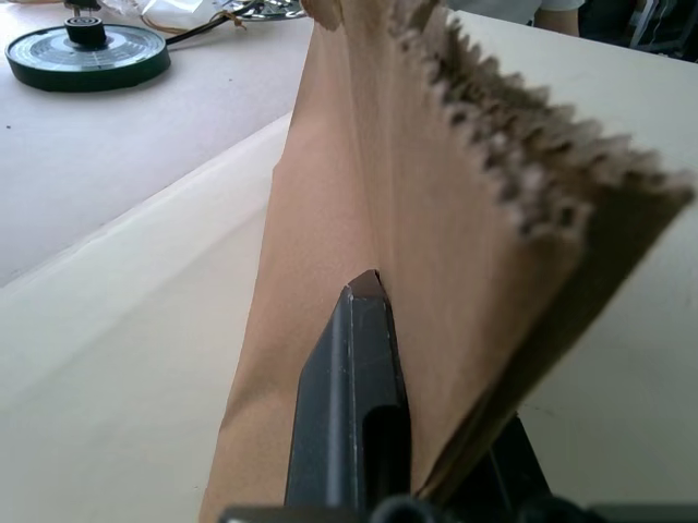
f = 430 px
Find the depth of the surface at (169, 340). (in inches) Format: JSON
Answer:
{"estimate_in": 6.2}
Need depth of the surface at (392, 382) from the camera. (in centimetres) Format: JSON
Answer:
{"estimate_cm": 6.8}
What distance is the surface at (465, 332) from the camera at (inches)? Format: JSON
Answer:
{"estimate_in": 2.4}
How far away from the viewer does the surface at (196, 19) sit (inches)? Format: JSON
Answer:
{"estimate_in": 15.8}
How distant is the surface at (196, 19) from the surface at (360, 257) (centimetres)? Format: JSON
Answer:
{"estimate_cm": 39.3}
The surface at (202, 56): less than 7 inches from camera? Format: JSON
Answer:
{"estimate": false}
